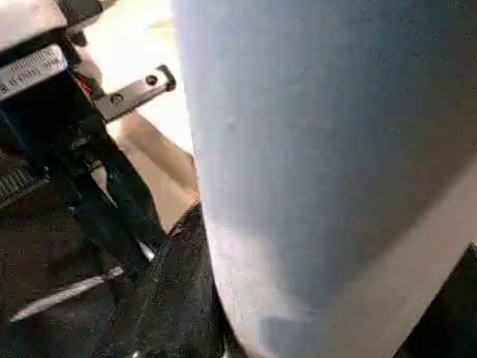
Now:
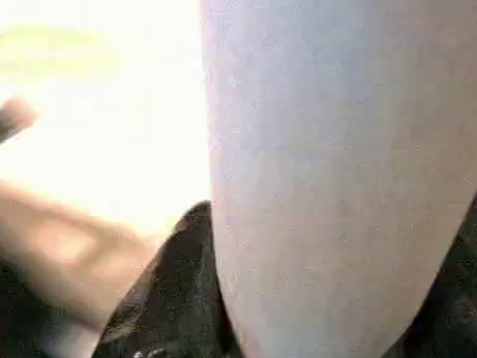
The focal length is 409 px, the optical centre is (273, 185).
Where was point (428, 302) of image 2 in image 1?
on the gripper
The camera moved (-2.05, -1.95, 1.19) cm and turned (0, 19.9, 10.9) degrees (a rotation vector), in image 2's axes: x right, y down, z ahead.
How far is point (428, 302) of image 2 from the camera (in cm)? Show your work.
Same point in image 1: it moves with the camera, so can't triangulate
Depth ~ 7.6 cm
